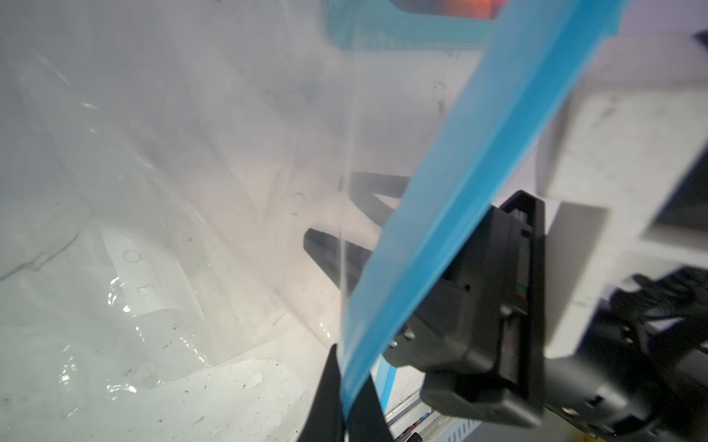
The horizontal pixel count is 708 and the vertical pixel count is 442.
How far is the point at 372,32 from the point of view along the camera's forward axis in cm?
25.0

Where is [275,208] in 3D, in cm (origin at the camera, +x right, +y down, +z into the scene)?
(-6.5, -0.8, 22.0)

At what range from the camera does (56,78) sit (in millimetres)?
151

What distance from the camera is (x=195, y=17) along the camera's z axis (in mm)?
181

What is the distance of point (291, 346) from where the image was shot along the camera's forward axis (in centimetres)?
23.9

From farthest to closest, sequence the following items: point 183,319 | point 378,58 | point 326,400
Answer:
point 378,58
point 183,319
point 326,400

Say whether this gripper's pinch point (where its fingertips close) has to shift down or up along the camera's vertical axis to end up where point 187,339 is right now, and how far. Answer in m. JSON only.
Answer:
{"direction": "down", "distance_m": 0.039}

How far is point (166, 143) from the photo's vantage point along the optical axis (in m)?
0.180

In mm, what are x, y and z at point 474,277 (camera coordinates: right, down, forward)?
(49, 22, 98)

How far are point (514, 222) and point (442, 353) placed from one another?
6.8 cm

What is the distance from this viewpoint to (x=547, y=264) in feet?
0.347

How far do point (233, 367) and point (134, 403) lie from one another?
6.7 cm

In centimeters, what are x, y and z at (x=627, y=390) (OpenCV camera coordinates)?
(10.9, 6.4, 9.7)

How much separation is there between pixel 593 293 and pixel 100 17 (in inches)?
11.20

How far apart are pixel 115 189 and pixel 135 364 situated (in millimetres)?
120

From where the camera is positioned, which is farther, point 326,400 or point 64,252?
point 64,252

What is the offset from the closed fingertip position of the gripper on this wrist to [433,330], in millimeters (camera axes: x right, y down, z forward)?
(31, -14, -6)

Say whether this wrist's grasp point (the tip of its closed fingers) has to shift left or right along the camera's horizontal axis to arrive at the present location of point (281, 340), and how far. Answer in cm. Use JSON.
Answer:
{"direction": "left", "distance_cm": 6.3}

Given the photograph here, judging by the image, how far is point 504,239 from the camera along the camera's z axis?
11.0 cm

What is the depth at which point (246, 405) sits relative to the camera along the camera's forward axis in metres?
0.223

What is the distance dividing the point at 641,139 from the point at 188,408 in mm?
290

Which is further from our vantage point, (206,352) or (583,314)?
(206,352)

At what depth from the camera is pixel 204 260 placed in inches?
7.79

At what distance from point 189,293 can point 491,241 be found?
8.33 inches

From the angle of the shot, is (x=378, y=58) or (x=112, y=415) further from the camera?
(x=378, y=58)

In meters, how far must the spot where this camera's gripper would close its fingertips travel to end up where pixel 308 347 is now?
0.173

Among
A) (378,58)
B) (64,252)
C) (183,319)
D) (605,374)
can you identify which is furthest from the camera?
(378,58)
